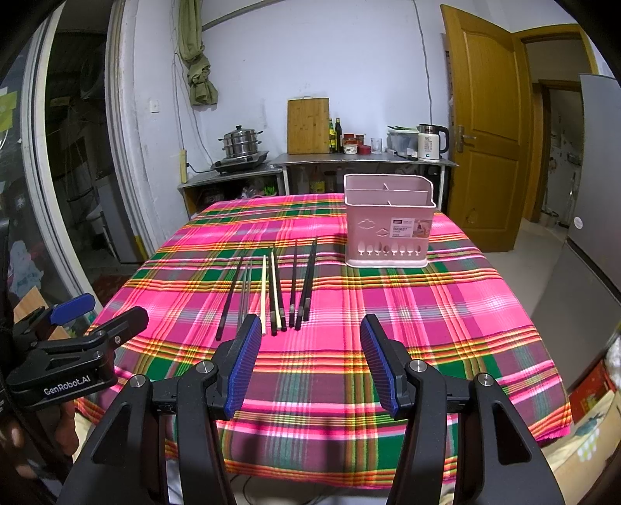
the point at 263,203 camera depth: 0.764 metres.
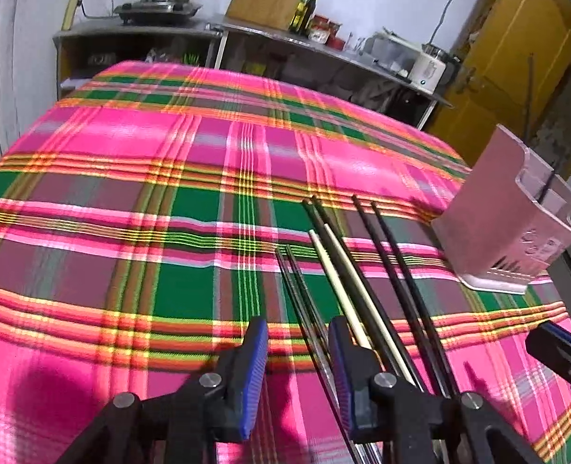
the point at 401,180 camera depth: 0.347 metres.
